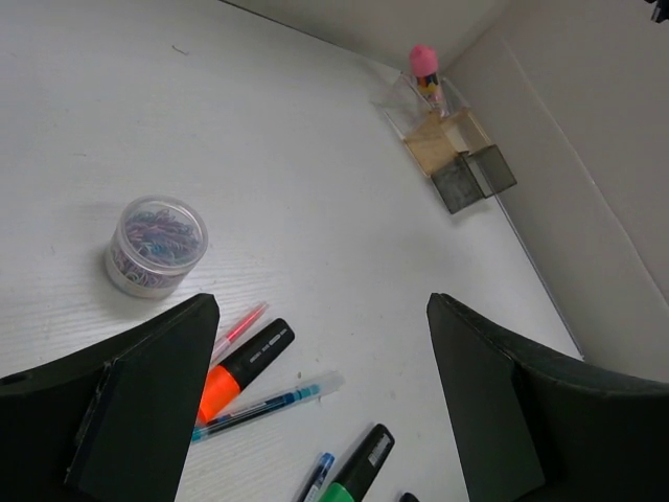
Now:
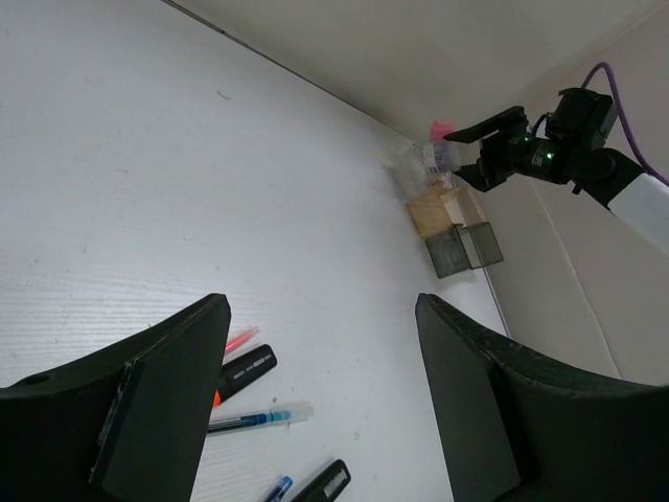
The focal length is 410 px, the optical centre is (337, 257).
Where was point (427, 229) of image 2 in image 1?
[430, 164]
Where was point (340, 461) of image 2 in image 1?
[380, 426]
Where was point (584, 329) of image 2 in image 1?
[612, 242]
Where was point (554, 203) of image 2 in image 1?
[563, 111]
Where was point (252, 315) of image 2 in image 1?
[259, 289]
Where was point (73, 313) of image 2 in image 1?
[55, 325]
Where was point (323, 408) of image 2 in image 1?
[353, 374]
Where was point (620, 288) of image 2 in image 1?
[646, 191]
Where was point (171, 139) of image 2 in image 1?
[130, 110]
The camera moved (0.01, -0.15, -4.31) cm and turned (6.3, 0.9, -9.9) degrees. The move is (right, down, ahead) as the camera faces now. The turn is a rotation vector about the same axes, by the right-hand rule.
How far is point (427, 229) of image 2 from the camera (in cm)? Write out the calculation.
Match in image 1: (430, 164)
Lens distortion: small
Without the rotation = (430, 164) rotated by (-6.3, -0.9, 9.9) degrees = (432, 227)
Shift in x = 432 - 427 = 5 px, too small to triangulate
Depth ≈ 69.7 cm
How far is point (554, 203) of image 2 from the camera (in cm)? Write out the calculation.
Match in image 1: (563, 111)
Lens distortion: small
Without the rotation = (563, 111) rotated by (-6.3, -0.9, 9.9) degrees = (566, 199)
Shift in x = 566 - 554 = 12 px
Pixels from centre = 566 - 337 = 229 px
Depth = (focal length * move right - pixels from centre * move ahead) / shift = (410 * 0.01 - 229 * (-4.31)) / 12 = (4.1 - (-986.99)) / 12 = 991.09 / 12 = 82.6 cm
